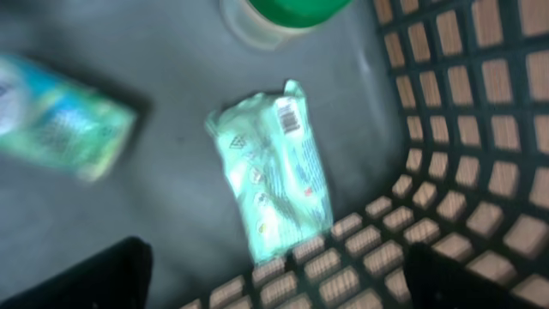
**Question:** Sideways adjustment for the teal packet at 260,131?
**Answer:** left: 0.011 metres

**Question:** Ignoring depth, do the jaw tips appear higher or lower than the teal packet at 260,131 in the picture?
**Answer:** lower

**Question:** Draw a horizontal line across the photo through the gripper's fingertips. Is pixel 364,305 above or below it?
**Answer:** below

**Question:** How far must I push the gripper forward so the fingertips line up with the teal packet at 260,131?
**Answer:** 0.121 metres

